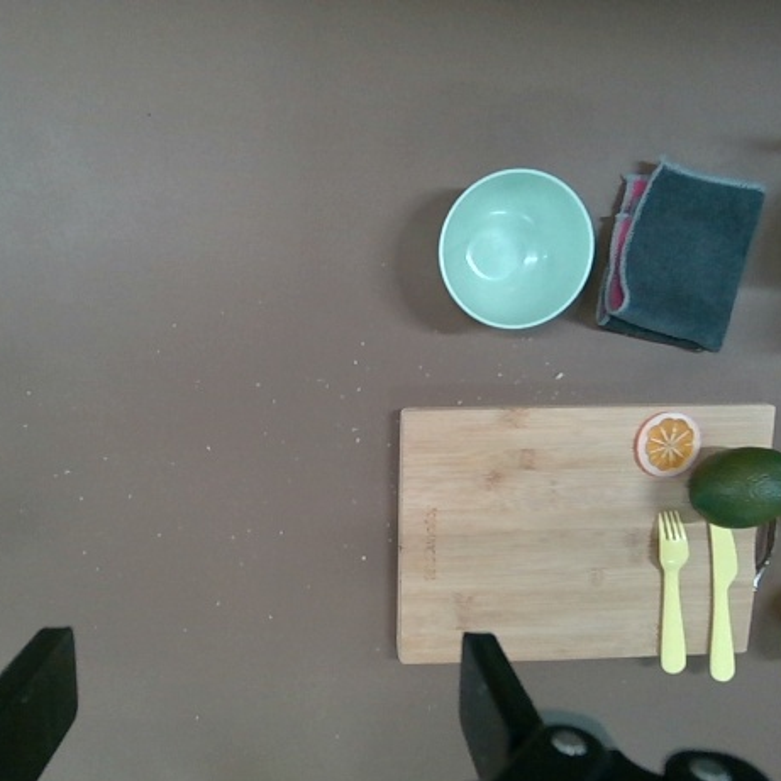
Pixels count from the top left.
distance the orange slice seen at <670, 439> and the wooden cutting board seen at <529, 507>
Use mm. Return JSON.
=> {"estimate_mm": 135}
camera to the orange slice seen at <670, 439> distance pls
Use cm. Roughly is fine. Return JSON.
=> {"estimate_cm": 57}
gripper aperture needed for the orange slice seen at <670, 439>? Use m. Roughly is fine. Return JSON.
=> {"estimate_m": 0.06}
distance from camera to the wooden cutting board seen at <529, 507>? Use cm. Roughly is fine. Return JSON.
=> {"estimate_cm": 58}
